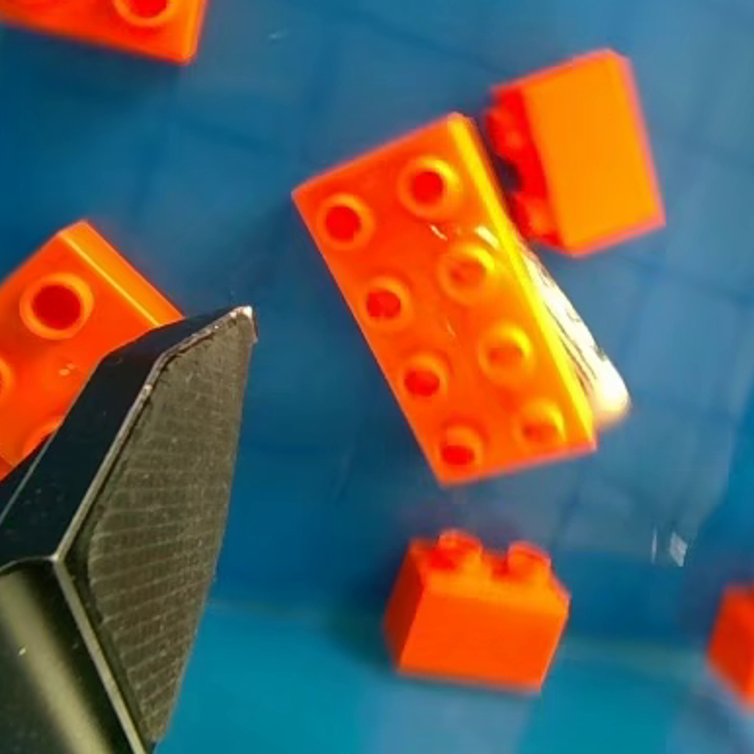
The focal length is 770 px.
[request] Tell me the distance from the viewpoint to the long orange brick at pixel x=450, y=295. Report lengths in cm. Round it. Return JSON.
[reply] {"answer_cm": 13}
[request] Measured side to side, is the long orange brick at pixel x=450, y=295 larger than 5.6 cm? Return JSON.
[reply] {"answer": false}
